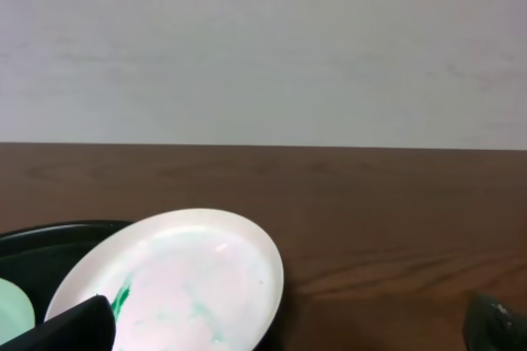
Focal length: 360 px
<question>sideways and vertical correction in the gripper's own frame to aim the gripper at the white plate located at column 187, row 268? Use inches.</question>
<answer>3.3 inches to the left and 4.5 inches down</answer>
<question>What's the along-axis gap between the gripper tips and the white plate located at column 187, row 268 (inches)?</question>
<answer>7.2 inches</answer>
